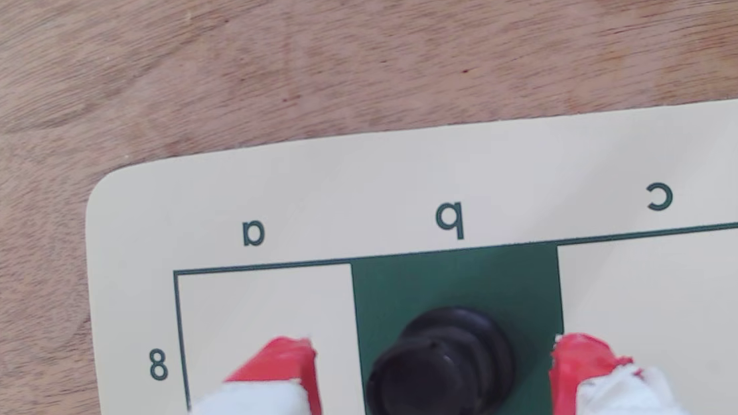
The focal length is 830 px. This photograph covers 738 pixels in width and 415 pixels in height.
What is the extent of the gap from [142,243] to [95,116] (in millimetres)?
31

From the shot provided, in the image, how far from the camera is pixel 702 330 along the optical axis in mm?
133

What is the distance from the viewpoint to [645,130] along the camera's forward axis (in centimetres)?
13.8

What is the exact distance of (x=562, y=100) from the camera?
0.469 ft

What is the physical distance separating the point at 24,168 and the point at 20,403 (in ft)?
0.181

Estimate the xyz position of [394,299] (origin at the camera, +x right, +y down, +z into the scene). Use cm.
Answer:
(0.4, 1.7, 14.7)

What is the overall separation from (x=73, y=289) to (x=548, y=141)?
0.344 feet

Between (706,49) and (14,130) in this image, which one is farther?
(14,130)

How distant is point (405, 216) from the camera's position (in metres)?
0.148

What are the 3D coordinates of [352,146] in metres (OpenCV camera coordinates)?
(-0.003, -0.011, 0.151)

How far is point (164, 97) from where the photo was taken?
0.536 ft

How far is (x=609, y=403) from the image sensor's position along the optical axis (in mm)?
95

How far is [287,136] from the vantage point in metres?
0.156

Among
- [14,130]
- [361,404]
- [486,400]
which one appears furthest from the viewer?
[14,130]

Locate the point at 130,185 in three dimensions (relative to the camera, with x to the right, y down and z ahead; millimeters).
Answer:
(-50, -4, 163)

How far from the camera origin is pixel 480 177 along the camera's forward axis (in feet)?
0.475

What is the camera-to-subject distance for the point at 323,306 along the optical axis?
0.494 ft

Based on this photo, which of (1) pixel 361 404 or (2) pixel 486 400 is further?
(1) pixel 361 404

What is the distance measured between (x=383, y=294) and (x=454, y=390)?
3.8 centimetres

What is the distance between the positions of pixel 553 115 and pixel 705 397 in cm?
5.8

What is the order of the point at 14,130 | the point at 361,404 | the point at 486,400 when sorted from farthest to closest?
1. the point at 14,130
2. the point at 361,404
3. the point at 486,400

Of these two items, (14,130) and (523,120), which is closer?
(523,120)
